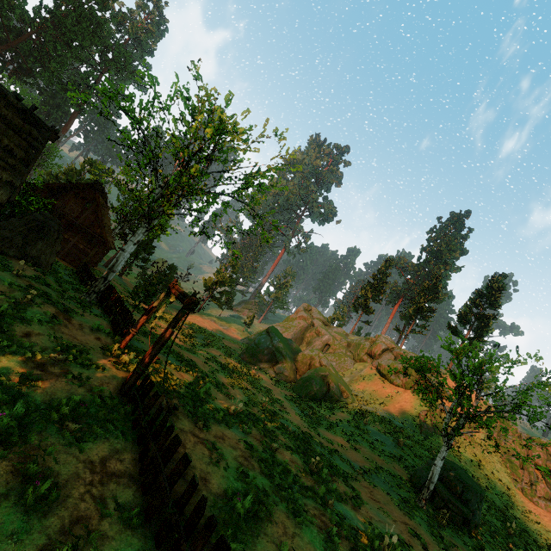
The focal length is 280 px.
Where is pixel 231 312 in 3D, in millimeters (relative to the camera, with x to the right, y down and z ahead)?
(-11638, 9830, 72312)

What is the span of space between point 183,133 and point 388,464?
24837mm

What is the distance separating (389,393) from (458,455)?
8082 millimetres

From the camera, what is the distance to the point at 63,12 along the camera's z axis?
55688mm

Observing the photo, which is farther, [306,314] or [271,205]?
[271,205]

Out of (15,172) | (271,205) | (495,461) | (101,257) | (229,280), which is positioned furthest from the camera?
(271,205)

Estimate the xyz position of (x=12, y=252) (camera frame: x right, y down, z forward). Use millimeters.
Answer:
(-14440, -1253, 15125)

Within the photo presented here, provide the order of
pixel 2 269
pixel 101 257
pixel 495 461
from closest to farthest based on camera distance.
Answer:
pixel 2 269 < pixel 495 461 < pixel 101 257

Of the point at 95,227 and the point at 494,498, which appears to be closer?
the point at 494,498

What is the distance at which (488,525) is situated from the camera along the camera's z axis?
17.3 meters

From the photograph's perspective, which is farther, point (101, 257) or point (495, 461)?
point (101, 257)

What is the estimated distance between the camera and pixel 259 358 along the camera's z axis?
1255 inches

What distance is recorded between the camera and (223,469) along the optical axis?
8.45 m

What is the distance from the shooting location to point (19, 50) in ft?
176

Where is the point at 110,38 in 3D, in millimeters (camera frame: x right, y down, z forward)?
(-38637, -55584, 64562)

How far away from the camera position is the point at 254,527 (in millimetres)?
7180

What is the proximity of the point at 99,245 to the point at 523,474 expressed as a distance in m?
44.1

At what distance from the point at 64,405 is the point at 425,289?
173 feet

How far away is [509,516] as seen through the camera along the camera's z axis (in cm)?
2036

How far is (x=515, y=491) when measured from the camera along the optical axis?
23000mm

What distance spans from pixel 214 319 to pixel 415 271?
47.8 meters

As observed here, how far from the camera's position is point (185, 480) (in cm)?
721

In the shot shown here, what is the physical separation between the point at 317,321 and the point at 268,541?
1588 inches
